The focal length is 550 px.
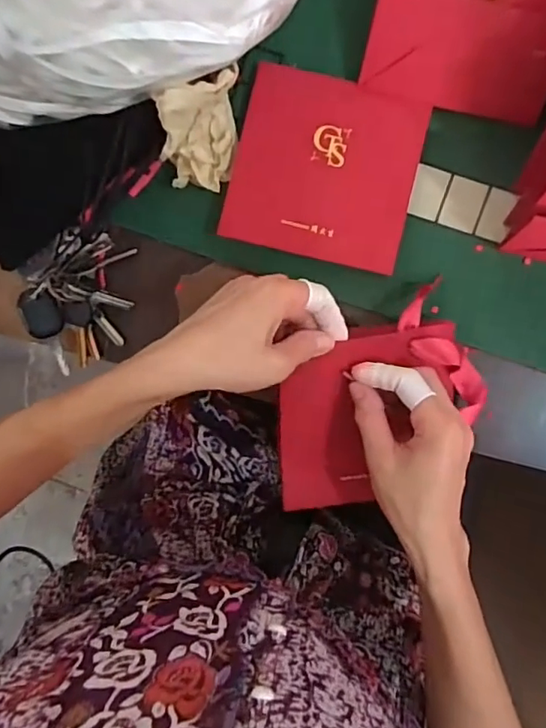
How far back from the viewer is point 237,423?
538 millimetres

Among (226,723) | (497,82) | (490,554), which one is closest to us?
(226,723)

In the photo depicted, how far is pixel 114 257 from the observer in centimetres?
45.7

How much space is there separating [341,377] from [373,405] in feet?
0.107

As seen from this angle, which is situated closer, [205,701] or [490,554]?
[205,701]

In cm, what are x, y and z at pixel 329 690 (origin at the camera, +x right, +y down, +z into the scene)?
(3.5, 20.0, 33.5)

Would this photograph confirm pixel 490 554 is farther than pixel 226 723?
Yes

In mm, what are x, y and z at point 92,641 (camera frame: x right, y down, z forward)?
(-104, 160, 314)

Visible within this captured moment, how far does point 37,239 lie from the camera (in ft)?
1.502

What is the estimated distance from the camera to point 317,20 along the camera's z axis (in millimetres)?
434

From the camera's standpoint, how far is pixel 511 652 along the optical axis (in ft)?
2.238

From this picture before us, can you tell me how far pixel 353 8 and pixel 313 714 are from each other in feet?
1.629

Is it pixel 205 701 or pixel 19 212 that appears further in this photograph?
pixel 19 212

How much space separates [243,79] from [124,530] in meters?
0.412

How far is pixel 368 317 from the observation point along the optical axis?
43.9cm

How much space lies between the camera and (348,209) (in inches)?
16.78

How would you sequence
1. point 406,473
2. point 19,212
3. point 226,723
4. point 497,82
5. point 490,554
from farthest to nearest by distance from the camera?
point 490,554 → point 19,212 → point 497,82 → point 406,473 → point 226,723

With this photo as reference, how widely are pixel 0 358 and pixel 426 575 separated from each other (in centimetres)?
88.8

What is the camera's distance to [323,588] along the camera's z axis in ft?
1.599

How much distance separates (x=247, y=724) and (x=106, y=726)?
7.3 cm

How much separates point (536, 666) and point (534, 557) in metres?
0.125

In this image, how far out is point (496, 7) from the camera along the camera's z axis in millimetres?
376

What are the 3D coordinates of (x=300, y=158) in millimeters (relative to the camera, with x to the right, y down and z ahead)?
(21, -160, 426)
